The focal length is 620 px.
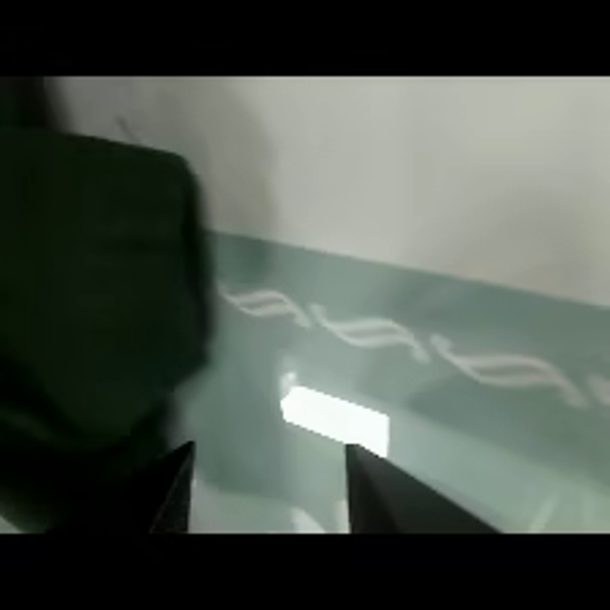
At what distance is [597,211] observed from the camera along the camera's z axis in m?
0.12

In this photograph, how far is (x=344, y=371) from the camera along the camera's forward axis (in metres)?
0.18

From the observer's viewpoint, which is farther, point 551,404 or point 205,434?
point 205,434

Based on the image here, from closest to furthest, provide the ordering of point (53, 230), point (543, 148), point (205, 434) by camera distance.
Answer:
1. point (543, 148)
2. point (53, 230)
3. point (205, 434)

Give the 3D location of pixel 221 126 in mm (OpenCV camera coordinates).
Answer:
(-12, -59, 172)

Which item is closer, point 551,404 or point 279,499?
point 551,404

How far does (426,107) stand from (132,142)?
0.10 metres

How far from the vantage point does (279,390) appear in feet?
0.66

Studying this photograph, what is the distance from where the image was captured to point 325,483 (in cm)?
20.6

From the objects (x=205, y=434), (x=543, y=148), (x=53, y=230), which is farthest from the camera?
(x=205, y=434)

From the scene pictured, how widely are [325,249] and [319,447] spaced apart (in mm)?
68

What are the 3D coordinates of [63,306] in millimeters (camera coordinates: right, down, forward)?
(-57, -9, 177)

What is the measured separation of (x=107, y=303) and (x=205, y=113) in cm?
6.1

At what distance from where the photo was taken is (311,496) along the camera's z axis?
0.21 metres

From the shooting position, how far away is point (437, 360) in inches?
6.23

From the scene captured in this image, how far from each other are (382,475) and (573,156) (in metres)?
0.09

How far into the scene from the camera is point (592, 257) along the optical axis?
125mm

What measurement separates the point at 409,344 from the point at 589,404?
4.4 cm

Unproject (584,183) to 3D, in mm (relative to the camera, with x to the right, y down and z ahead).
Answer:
(61, -30, 121)

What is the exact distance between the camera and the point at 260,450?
0.22m

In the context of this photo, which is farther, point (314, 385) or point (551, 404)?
point (314, 385)

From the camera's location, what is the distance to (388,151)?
14.4cm
